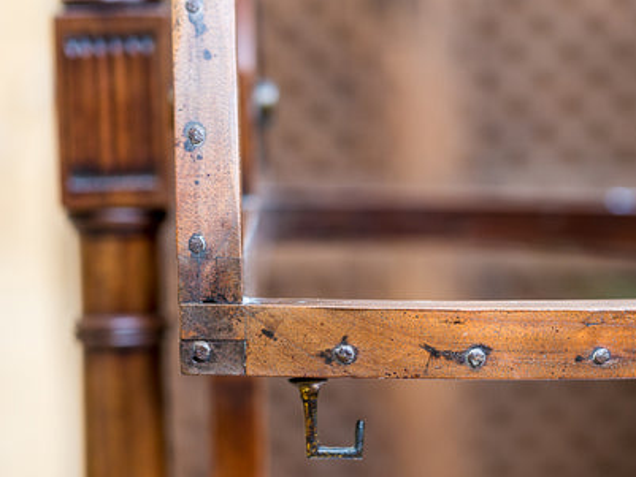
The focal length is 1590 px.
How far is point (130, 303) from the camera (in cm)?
89.4
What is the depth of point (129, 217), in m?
0.890
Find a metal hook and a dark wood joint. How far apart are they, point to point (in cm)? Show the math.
Metal hook: pixel (311, 425), depth ≈ 68.0 cm
Dark wood joint: pixel (114, 106), depth ≈ 87.9 cm
Difference in the image plane ≈ 20.5 cm
Depth difference = 87.9 − 68.0 = 19.9 cm
Distance = √(difference in the image plane² + depth difference²) = √(20.5² + 19.9²) = 28.6 cm
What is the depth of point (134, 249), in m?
0.898
